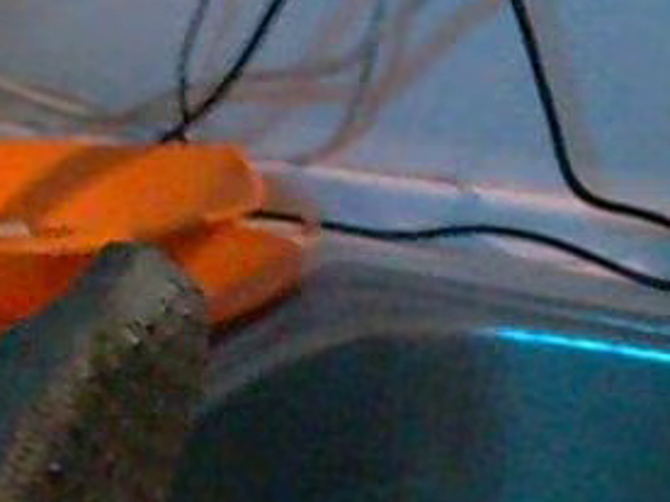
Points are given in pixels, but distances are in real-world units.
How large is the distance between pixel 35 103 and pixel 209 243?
25.7cm

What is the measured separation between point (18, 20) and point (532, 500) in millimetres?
465

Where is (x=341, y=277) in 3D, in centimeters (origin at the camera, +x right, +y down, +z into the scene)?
(0.4, 1.4, 53.0)

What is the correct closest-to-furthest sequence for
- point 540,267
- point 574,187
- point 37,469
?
point 37,469 < point 574,187 < point 540,267

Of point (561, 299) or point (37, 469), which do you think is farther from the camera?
point (561, 299)

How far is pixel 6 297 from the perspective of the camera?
441 mm

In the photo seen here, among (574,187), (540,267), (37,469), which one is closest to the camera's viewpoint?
(37,469)

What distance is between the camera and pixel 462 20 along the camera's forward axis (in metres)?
0.536

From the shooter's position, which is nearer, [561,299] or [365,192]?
[561,299]

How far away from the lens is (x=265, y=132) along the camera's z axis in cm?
61.7

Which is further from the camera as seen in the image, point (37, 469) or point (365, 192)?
point (365, 192)

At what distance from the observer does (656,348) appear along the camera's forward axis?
455 mm

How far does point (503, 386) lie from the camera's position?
0.482m

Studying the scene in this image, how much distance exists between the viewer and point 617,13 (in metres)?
0.491

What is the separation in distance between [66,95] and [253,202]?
0.267 metres

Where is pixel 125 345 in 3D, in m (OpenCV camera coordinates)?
(-0.017, 0.008, 0.082)

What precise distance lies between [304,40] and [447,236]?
5.65 inches

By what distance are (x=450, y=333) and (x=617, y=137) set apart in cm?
14.3

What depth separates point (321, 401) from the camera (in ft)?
1.519

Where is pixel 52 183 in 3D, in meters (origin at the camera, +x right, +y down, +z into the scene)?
(-0.153, -0.038, 0.551)

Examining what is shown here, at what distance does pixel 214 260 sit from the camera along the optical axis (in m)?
0.493

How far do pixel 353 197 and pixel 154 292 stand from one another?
509 mm

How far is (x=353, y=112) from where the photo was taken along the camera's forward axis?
589 mm
